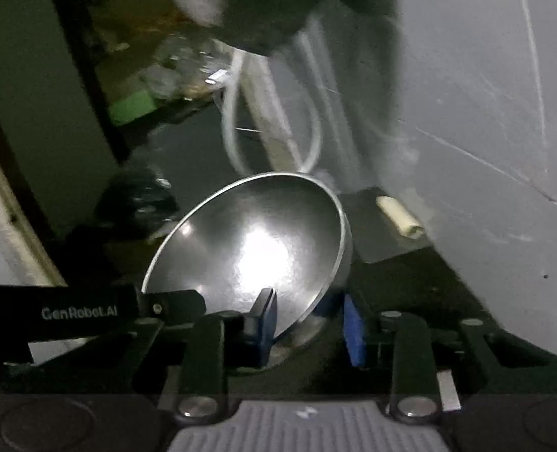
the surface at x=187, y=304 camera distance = 18.7 centimetres
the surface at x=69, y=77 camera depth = 166.8 centimetres
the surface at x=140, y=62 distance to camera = 177.8 centimetres
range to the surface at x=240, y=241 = 21.4 centimetres
